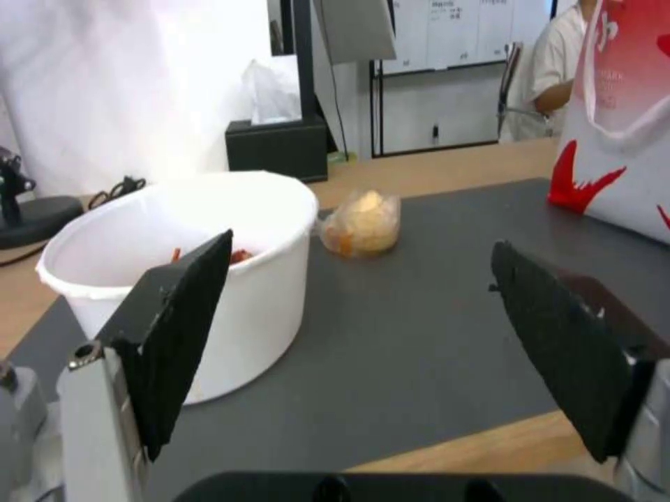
closer one (the bowl seen at (209, 216), the spot at (396, 332)) ... The spot at (396, 332)
estimated depth of the spot at (546, 328) ... 3.8 inches
more remote of the spot at (549, 51) and the spot at (1, 332) ... The spot at (549, 51)
